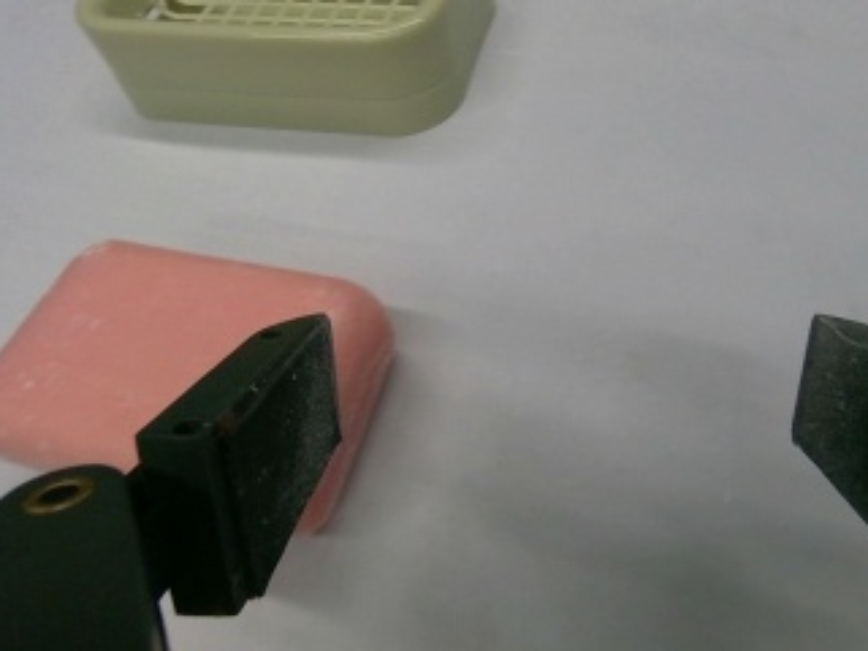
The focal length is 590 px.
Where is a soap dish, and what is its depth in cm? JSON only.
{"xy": [288, 63], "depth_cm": 17.3}
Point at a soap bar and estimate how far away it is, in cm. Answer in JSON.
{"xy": [147, 359], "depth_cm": 12.1}
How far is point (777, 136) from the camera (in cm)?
17.6
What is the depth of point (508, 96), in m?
0.194
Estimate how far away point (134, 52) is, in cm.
18.1
